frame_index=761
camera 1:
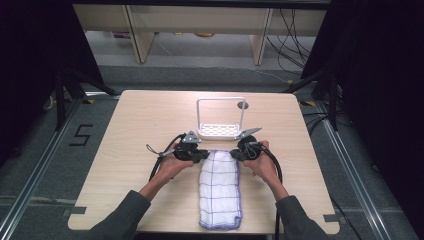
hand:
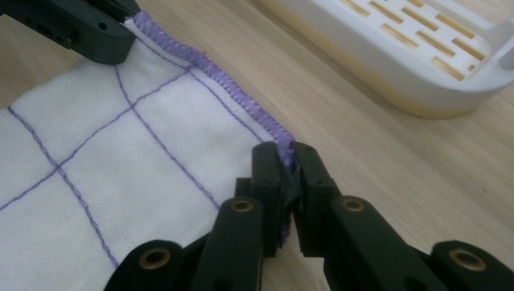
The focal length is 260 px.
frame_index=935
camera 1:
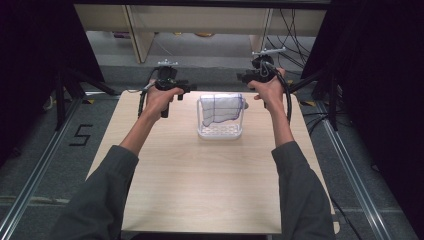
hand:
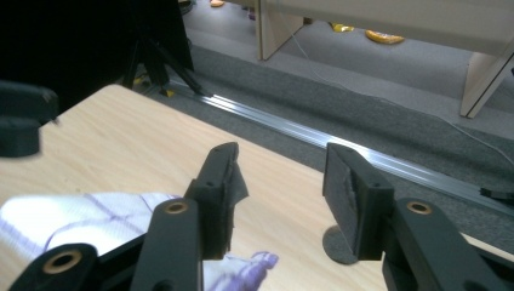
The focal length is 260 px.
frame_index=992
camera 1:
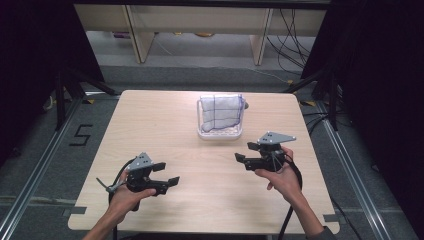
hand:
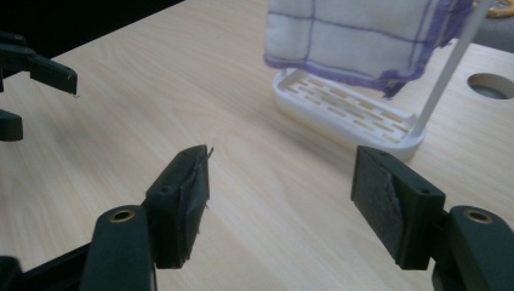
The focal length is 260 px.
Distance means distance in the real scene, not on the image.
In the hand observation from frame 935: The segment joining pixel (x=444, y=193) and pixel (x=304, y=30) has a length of 141.7 cm.
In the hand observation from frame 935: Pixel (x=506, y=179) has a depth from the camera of 103.7 cm.
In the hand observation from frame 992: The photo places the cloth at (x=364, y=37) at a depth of 19.8 cm.
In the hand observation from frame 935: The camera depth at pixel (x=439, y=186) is 102.4 cm.
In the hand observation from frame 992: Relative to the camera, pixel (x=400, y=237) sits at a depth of 7.3 cm.
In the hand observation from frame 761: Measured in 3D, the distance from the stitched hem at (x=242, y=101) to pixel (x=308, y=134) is 3.9 cm.
